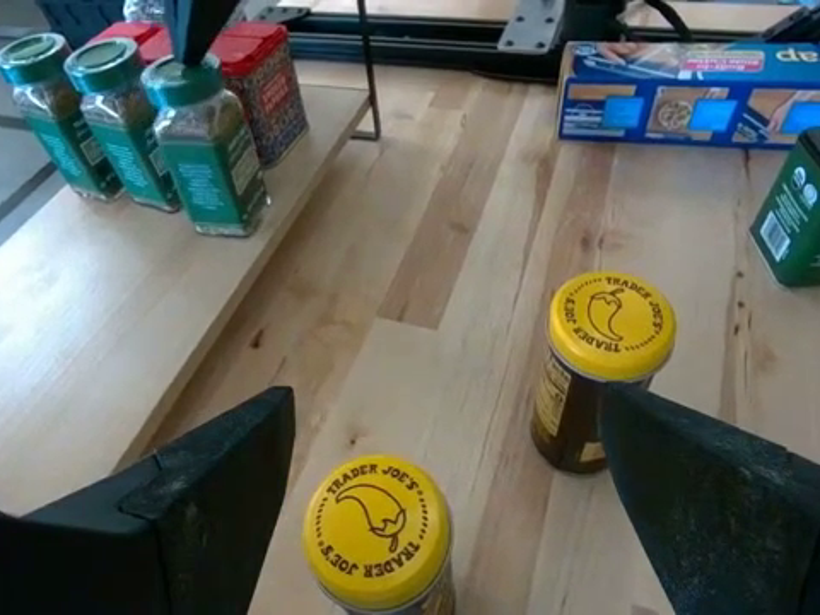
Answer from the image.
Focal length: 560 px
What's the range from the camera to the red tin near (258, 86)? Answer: 38.1 cm
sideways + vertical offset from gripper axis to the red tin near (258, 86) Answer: left 10.2 cm / up 7.3 cm
